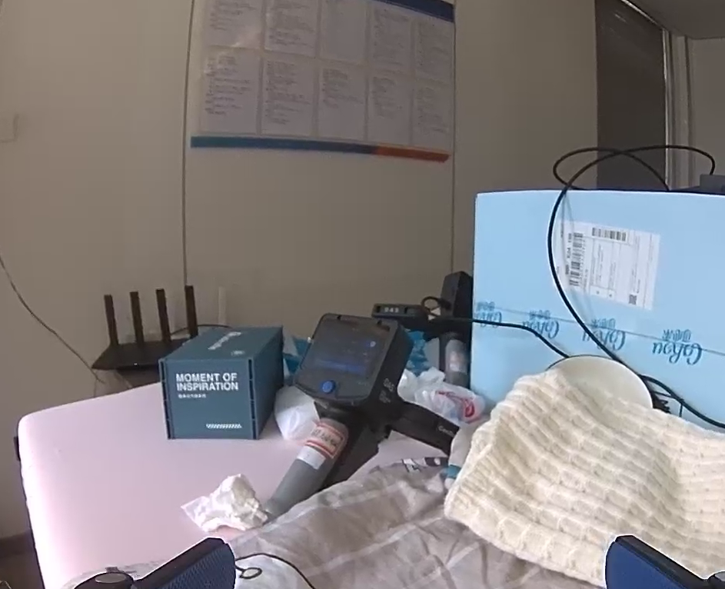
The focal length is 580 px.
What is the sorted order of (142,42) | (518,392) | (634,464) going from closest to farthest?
(634,464) → (518,392) → (142,42)

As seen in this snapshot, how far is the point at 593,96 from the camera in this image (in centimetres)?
300.7

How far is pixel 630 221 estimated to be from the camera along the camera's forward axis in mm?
501

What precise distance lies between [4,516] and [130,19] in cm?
161.3

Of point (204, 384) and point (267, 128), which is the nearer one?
point (204, 384)

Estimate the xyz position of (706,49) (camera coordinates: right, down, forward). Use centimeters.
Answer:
(245.9, -198.8, 348.8)

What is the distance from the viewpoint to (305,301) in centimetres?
209.7

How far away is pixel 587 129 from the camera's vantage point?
2993 mm

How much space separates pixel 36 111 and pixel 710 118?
4.045 metres

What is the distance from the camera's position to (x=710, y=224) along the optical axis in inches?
16.83

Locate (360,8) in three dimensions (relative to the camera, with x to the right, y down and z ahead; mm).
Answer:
(-33, -1159, 2107)

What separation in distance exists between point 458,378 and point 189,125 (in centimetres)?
144.3

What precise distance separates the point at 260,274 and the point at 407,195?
2.345 feet

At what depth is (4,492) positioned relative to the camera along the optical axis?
1.471 metres

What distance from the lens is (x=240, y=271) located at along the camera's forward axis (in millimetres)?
1937

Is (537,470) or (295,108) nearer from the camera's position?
(537,470)

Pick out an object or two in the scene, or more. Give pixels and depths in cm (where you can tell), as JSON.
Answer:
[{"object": "pale blue carton", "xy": [682, 305], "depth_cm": 45.7}, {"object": "crumpled tissue", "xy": [224, 503], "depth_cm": 42.7}, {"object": "white bowl", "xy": [597, 378]}, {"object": "small screen", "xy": [344, 382], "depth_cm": 44.8}, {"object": "pink tabletop", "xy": [113, 459], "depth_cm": 55.6}, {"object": "black router", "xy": [135, 356], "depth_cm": 156.1}]

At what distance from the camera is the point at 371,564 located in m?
0.336
